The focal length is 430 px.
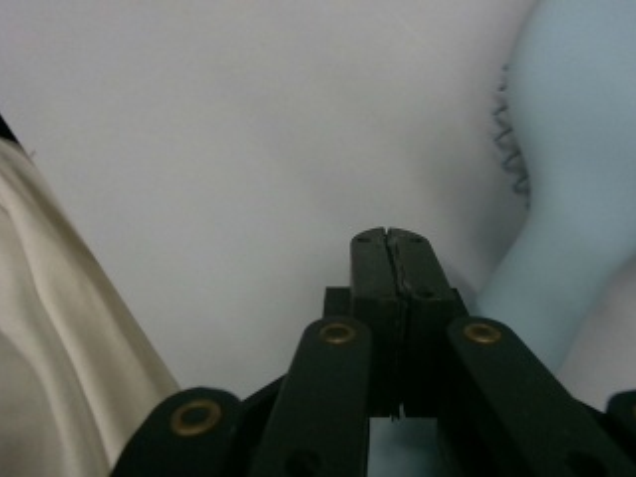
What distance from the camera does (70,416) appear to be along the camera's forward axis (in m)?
0.14

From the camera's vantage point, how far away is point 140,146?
0.14 meters

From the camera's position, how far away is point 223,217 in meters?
0.13

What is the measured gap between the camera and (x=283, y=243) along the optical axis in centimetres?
12.4

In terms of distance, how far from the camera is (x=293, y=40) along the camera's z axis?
0.14 meters

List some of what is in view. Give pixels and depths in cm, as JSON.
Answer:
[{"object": "cream sleeve", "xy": [18, 328], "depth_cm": 14.8}]

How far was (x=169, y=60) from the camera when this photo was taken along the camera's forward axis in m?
0.14

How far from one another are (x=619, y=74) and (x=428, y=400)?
78 millimetres

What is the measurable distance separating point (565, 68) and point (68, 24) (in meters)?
0.15

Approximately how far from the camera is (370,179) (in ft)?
0.42

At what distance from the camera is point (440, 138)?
0.420ft

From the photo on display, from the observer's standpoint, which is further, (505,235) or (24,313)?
(24,313)

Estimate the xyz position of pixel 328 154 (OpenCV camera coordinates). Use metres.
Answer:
(0.004, -0.025, 0.130)

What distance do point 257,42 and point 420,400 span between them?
121 mm

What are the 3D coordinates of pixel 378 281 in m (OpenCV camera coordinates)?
(0.011, 0.008, 0.078)

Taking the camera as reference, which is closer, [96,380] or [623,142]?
[623,142]

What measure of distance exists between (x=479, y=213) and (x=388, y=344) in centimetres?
6.2

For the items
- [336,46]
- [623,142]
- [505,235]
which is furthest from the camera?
[336,46]
